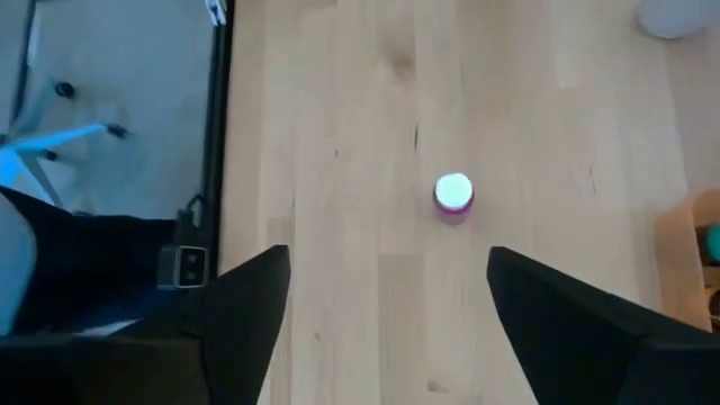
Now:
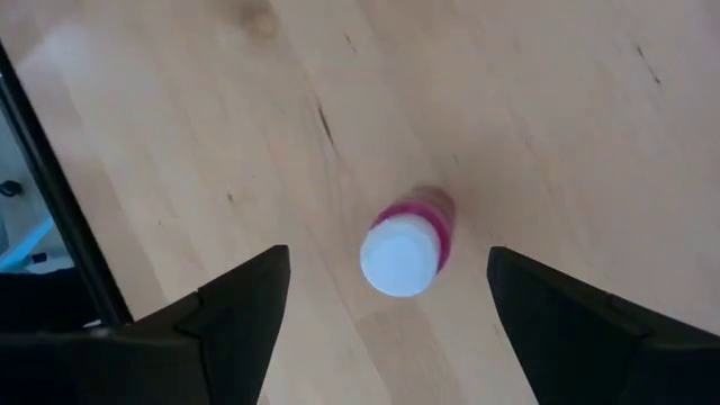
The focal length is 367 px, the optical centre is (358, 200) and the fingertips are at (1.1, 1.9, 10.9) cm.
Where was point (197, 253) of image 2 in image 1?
[295, 177]
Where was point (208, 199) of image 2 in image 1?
[322, 150]
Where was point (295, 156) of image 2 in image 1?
[390, 147]
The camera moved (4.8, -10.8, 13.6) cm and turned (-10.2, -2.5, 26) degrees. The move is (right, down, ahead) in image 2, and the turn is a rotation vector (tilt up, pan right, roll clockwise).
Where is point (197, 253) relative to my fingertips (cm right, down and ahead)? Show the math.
Match in image 1: (295, 177)
Lens distortion: small
With the camera's turn undone = (295, 177) rotated by (10.2, 2.5, -26) degrees = (291, 140)
Disparity in y = 140 - 253 = -113 px
Pixels from centre = 140 - 200 = -60 px
Depth = (focal length * move down - pixels from centre * move ahead) / disparity = (367 * (-10.8) - (-60) * 13.6) / (-113) = (-3963.6 - (-816)) / (-113) = -3147.6 / (-113) = 27.9 cm
Right of the camera = (x - centre x) * depth / focal length = (197 - 358) * 27.9 / 367 = -12.2 cm
Down from the camera = (y - centre y) * depth / focal length = (253 - 200) * 27.9 / 367 = 4.0 cm
Offset = (right, down, depth) - fingertips = (-12.2, 4.0, 27.9) - (1.1, 1.9, 10.9) = (-13.3, 2.1, 17.0) cm
Would closing now pinch that exact spot? no
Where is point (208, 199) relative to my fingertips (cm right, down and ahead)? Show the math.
Match in image 1: (322, 150)
Lens distortion: small
With the camera's turn undone = (322, 150) rotated by (10.2, 2.5, -26) degrees = (303, 102)
Disparity in y = 102 - 199 = -97 px
Pixels from centre = 102 - 200 = -98 px
Depth = (focal length * move down - pixels from centre * move ahead) / disparity = (367 * (-10.8) - (-98) * 13.6) / (-97) = (-3963.6 - (-1332.8)) / (-97) = -2630.8 / (-97) = 27.1 cm
Right of the camera = (x - centre x) * depth / focal length = (208 - 358) * 27.1 / 367 = -11.1 cm
Down from the camera = (y - centre y) * depth / focal length = (199 - 200) * 27.1 / 367 = -0.1 cm
Offset = (right, down, depth) - fingertips = (-11.1, -0.1, 27.1) - (1.1, 1.9, 10.9) = (-12.2, -2.0, 16.2) cm
Would closing now pinch that exact spot? no
